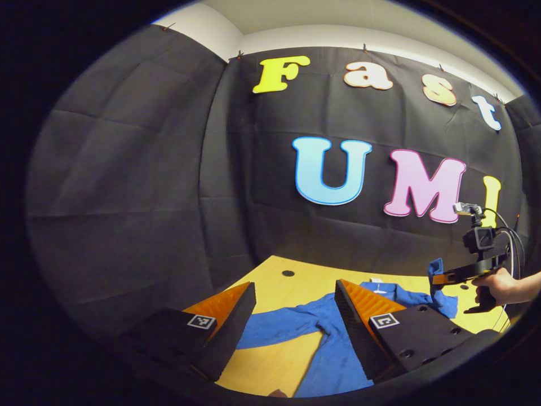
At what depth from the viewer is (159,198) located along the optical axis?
68.3cm

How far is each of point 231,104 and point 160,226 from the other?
75.2 cm

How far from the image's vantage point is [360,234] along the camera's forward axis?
2.125 ft

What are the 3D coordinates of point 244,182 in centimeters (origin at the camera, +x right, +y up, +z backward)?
(-12.4, 11.1, -85.2)

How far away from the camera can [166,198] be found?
705 mm

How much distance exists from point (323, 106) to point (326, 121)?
8.2 cm

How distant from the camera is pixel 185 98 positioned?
676mm

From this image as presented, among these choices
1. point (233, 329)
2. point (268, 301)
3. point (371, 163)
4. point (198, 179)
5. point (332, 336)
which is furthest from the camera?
point (198, 179)

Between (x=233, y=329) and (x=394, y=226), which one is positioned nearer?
(x=233, y=329)

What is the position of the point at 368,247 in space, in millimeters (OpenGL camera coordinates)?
(398, -206, -637)

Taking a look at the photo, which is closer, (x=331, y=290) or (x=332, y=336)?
(x=332, y=336)

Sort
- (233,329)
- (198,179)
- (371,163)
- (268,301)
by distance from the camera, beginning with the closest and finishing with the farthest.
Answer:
(233,329), (268,301), (371,163), (198,179)

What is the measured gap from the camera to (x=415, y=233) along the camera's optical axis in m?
0.522

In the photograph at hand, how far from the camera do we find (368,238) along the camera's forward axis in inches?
24.96

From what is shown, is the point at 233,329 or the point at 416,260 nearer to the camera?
the point at 233,329

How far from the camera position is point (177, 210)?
0.745m

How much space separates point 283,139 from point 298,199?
0.303 metres

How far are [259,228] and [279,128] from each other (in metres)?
0.535

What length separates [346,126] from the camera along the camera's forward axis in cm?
59.4

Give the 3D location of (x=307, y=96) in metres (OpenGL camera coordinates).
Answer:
(0.141, 0.525, -0.639)

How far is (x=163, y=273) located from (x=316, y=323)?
0.690 metres

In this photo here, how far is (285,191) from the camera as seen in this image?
768mm

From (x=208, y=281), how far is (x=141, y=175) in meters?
0.669
